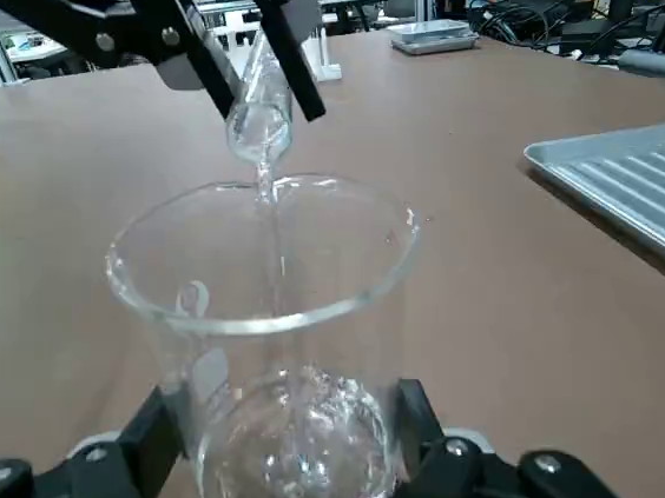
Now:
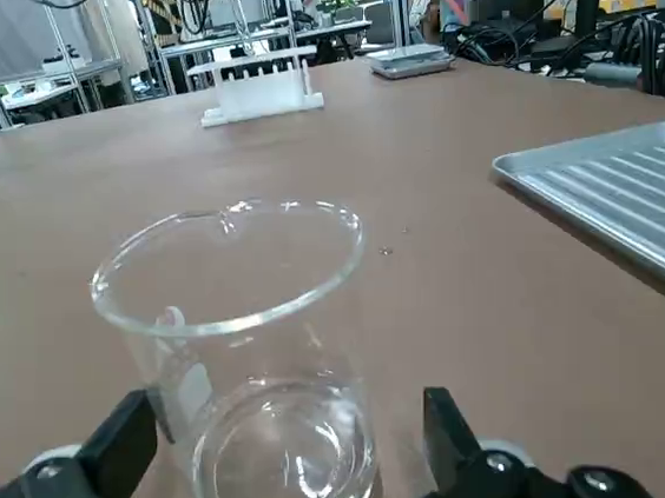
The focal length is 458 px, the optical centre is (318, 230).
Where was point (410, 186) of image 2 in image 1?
[434, 170]
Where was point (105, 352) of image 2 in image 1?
[110, 328]
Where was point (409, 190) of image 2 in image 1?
[433, 174]
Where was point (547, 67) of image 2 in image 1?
[578, 52]
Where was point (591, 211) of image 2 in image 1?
[629, 209]
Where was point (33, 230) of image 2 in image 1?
[37, 191]
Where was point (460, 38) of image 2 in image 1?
[486, 15]
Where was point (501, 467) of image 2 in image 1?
on the gripper
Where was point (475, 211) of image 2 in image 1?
[503, 201]
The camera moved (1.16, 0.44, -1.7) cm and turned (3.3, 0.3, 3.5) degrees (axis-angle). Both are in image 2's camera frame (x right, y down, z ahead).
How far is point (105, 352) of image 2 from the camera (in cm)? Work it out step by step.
In image 1: (110, 328)
Lens distortion: small
Without the rotation = (110, 328) rotated by (-3.3, -0.3, -3.5) degrees = (111, 369)
Parallax in y = 369 - 352 = 17 px
Pixels from centre = 369 - 230 = 139 px
Depth = (focal length · move down - pixels from centre · move ahead) / parallax = (458 · 0.44 - 139 · (-1.7)) / 17 = (201.52 - (-236.3)) / 17 = 437.82 / 17 = 25.8 cm
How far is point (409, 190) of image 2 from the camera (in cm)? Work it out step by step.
In image 1: (433, 174)
Lens distortion: small
Without the rotation = (433, 174) rotated by (-3.3, -0.3, -3.5) degrees = (427, 194)
Parallax in x = 427 - 409 = 18 px
Pixels from centre = 427 - 318 = 109 px
Depth = (focal length · move right - pixels from centre · move ahead) / parallax = (458 · 1.16 - 109 · (-1.7)) / 18 = (531.28 - (-185.3)) / 18 = 716.58 / 18 = 39.8 cm
